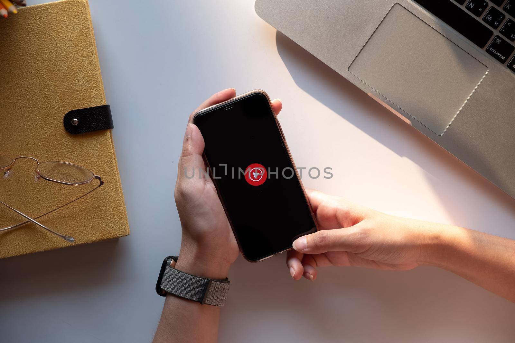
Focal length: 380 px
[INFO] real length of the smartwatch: 6.3 centimetres.
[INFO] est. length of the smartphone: 14.5 centimetres.
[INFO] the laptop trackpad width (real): 10.5 centimetres.
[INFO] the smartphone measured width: 7.3 centimetres.
